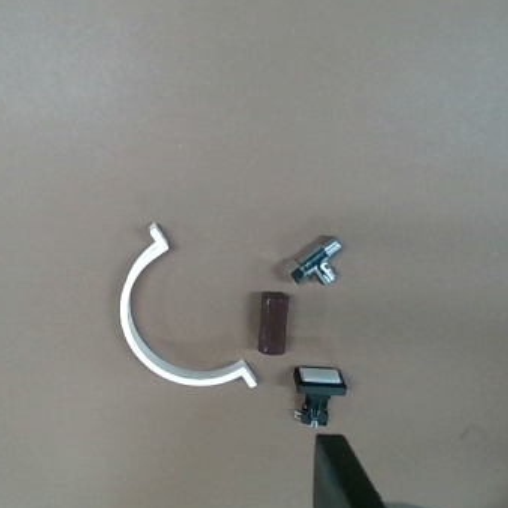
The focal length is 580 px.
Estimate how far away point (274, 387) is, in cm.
63.3
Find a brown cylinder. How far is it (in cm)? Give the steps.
Pixel: (272, 329)
Edge pixels: (271, 354), (275, 292)
Size in pixels = √((275 − 271)² + (354 − 292)²) = 62 px
True size ≈ 6.4 cm
Distance from the camera = focal length × true size ÷ size in pixels = 580 × 6.4 ÷ 62 = 59.9 cm
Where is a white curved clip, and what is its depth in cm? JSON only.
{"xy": [176, 374], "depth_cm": 61.3}
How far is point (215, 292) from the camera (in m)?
0.615
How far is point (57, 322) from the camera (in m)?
0.628
